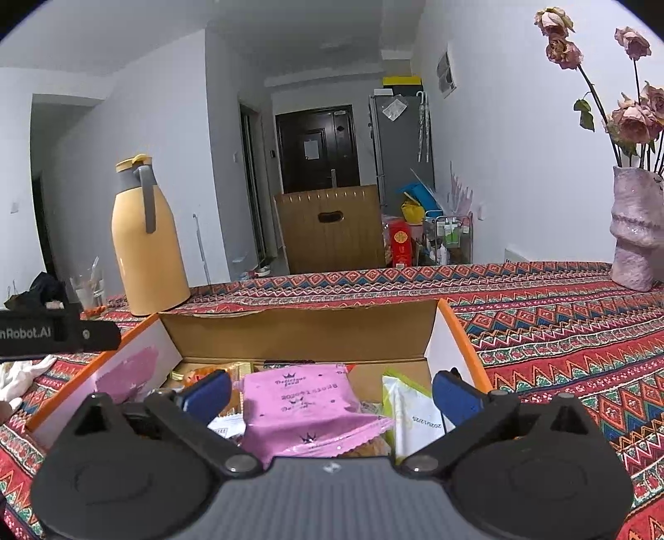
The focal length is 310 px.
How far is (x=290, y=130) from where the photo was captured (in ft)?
13.84

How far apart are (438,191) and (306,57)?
8.548 ft

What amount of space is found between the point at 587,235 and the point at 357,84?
14.308ft

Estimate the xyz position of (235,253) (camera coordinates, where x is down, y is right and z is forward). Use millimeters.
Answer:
(-457, -962, 2930)

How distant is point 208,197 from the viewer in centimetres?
252.2

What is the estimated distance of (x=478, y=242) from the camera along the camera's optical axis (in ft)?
5.68

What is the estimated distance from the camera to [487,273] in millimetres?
542

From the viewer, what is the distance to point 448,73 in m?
1.61

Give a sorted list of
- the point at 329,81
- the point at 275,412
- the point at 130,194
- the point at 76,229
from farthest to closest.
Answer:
the point at 329,81
the point at 76,229
the point at 130,194
the point at 275,412

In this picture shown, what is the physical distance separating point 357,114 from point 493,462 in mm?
4887

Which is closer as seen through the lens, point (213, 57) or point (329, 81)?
point (213, 57)

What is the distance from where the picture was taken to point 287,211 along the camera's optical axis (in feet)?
3.59

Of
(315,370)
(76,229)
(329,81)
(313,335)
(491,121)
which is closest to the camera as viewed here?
(315,370)

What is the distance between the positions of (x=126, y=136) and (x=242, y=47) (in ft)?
5.46

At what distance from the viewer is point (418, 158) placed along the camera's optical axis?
266.5 cm

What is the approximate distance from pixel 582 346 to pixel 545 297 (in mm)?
159

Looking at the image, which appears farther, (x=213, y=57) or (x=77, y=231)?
(x=77, y=231)

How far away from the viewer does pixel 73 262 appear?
2809mm

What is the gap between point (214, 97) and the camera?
7.583 ft

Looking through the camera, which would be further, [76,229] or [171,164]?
[76,229]

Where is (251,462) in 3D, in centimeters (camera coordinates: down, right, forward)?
(3.4, -1.7, 5.6)

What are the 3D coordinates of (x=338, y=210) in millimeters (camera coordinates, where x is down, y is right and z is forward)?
(-332, 20, 1118)

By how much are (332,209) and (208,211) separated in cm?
189.3
